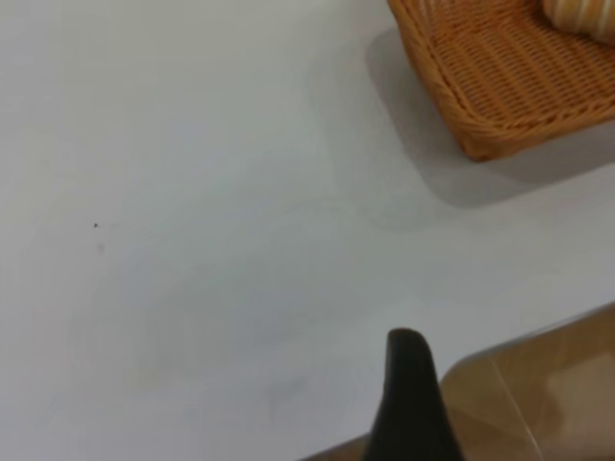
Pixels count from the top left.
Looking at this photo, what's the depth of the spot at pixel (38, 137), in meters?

About 0.527m.

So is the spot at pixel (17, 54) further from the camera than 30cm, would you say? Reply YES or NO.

YES

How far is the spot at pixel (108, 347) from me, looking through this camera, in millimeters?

437mm or so.

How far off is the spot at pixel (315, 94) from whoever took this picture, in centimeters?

Close to 53.4cm.

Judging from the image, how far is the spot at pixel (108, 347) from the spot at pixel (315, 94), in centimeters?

About 27.8cm.

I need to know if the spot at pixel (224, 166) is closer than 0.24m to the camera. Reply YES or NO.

NO

